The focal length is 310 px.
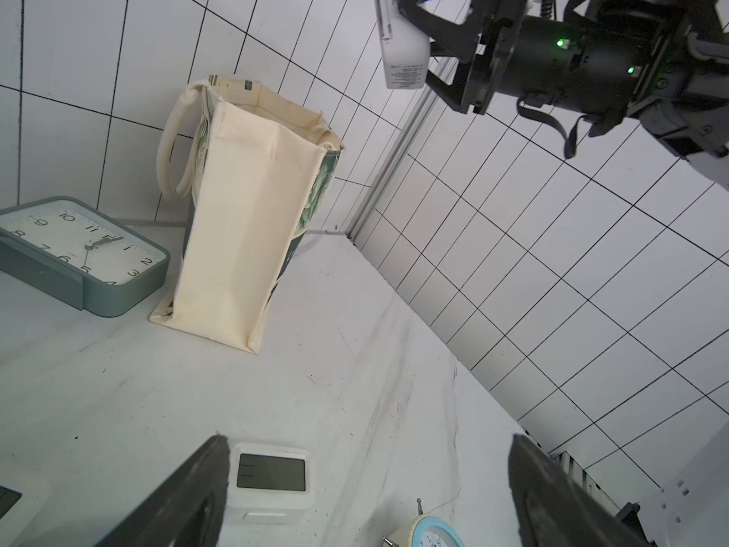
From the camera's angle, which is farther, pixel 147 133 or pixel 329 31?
pixel 329 31

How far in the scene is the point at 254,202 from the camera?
0.306m

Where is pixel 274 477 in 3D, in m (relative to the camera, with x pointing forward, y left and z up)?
(0.282, 0.083, -0.177)

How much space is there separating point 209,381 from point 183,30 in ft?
1.353

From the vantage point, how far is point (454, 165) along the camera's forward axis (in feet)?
2.434

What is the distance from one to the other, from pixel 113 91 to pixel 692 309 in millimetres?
920

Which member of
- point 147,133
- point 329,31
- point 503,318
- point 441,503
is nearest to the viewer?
point 441,503

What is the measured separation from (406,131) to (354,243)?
0.325m

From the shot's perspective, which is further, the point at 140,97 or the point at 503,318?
the point at 503,318

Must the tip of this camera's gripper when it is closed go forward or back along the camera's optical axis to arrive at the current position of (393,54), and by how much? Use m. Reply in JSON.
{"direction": "forward", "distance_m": 0.140}

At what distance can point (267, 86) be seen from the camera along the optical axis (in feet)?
1.649

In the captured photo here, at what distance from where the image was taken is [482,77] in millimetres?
273

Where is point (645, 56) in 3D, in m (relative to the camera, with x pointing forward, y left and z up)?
(0.234, -0.212, 0.154)

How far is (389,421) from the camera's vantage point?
0.448 meters

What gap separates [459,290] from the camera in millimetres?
752

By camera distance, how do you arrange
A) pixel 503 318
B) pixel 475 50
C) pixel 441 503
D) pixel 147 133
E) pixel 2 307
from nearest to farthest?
pixel 475 50, pixel 2 307, pixel 441 503, pixel 147 133, pixel 503 318

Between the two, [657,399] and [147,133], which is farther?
[657,399]

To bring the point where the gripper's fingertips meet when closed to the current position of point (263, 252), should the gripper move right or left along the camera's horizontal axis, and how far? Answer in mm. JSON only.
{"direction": "left", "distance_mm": 106}

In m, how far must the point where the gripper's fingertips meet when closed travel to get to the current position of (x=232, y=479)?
0.233

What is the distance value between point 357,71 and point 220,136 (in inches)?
16.68

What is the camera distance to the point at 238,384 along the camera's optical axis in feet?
1.182

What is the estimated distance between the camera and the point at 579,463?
62.7 centimetres

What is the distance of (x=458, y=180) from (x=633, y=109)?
0.488m

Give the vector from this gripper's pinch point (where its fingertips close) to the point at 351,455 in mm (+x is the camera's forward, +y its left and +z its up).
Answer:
(280, 15, -158)

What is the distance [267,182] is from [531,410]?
2.287 feet

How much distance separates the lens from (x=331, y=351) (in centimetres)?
48.7

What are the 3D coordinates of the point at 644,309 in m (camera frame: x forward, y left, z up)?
(0.556, -0.504, -0.060)
